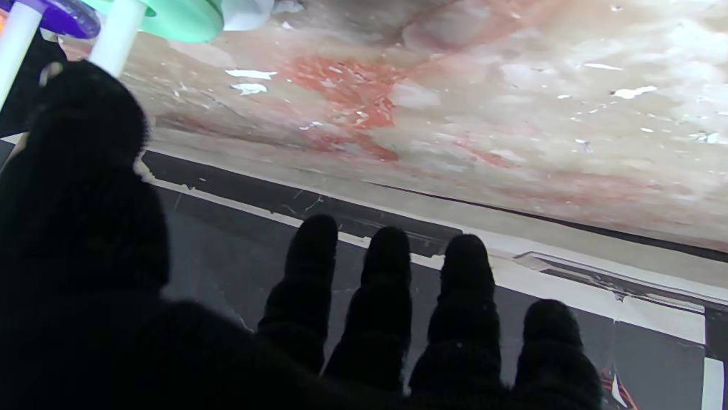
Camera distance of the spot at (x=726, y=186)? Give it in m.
Around 0.256 metres.
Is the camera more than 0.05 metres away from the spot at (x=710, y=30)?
Yes.
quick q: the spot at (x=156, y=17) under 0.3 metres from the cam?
Yes.
